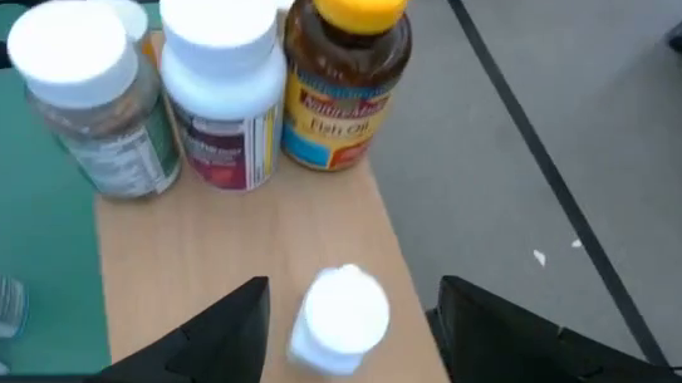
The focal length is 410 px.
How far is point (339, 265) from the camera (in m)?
0.281
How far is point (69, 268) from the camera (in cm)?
39.7
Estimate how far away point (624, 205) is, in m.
1.559
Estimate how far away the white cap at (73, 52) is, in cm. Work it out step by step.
Actual size ~ 4.7 cm
Endpoints: (24, 76), (123, 30)
Apparent size = sqrt((123 - 24)**2 + (76 - 30)**2) = 109 px
Depth = focal length * actual size / apparent size = 410 * 4.7 / 109 = 17.7 cm
